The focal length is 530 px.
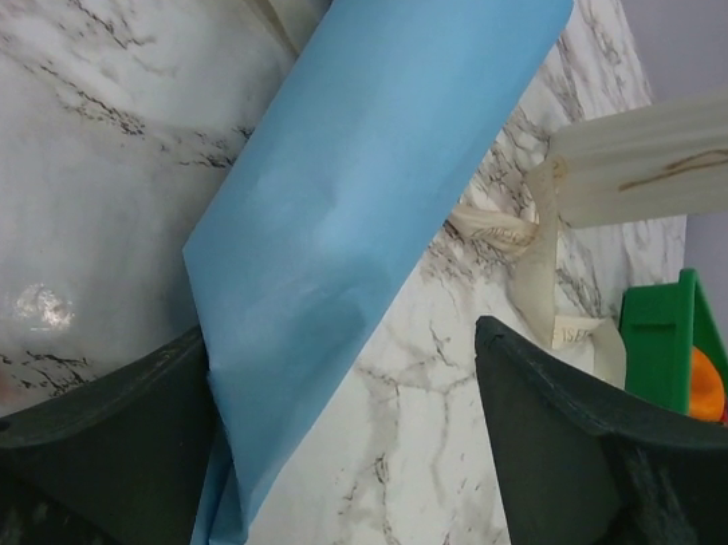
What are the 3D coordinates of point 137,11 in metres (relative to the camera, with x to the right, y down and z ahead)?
(-0.072, -0.083, 0.166)

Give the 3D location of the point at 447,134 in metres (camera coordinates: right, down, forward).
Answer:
(0.025, -0.042, 0.158)

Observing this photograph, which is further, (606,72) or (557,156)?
(606,72)

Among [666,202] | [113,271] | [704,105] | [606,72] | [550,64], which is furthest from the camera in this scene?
[606,72]

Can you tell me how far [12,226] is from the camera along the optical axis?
138 millimetres

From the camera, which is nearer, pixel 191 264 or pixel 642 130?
pixel 191 264

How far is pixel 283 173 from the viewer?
141 mm

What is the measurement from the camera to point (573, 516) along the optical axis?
7.8 centimetres

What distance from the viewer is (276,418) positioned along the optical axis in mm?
138

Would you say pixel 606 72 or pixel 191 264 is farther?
pixel 606 72

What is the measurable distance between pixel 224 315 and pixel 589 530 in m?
0.09

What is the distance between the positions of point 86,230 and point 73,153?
22 millimetres

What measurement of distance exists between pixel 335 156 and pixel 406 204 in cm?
2.5

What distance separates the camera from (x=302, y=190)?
141 mm

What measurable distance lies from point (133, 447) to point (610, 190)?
1.164ft

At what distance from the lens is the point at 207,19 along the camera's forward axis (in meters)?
0.18

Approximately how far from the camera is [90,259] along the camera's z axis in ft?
0.50

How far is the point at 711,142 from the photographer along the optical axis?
1.037ft

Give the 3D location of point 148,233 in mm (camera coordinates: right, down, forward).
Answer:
(-67, -12, 164)

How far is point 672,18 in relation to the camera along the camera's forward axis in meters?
0.59

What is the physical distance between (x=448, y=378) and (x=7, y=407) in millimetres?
200

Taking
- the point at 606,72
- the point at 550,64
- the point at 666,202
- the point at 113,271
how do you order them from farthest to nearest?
the point at 606,72 > the point at 550,64 > the point at 666,202 > the point at 113,271

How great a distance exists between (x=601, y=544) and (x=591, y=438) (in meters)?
0.01
